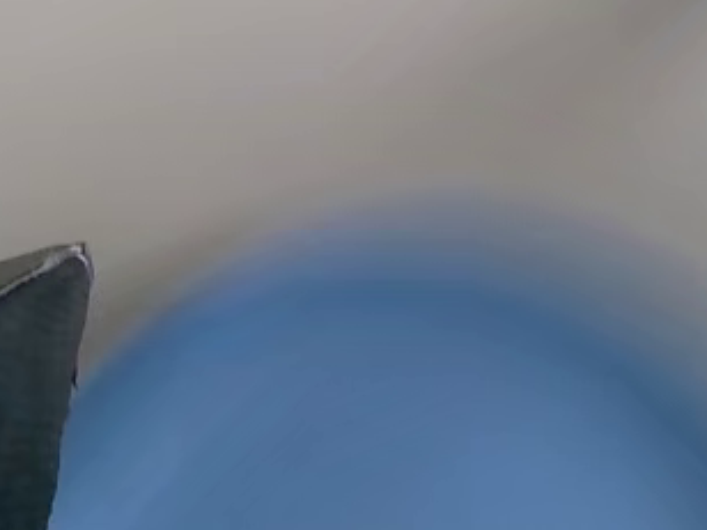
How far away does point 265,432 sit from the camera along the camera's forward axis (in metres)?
0.19

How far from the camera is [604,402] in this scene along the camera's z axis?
20.7 centimetres

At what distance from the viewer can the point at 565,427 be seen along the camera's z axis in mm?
205

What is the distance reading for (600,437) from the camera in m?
0.20

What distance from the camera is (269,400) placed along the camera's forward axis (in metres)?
0.19

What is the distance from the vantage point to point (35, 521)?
8.3cm
